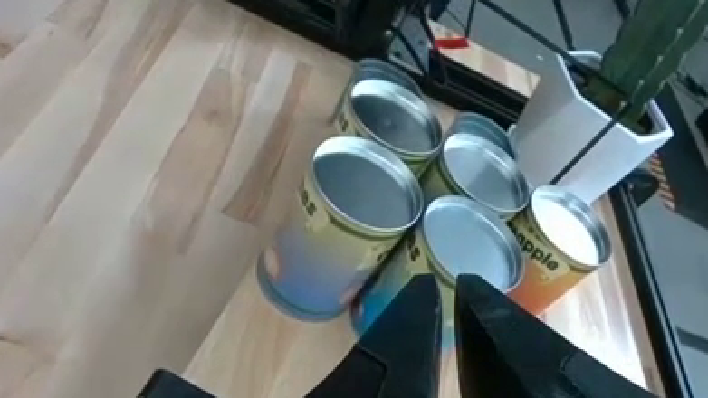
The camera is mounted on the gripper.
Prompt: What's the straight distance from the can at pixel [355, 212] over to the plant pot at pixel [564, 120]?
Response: Around 326 mm

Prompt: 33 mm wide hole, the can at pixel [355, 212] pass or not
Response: No

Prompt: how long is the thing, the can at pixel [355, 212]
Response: Around 114 mm

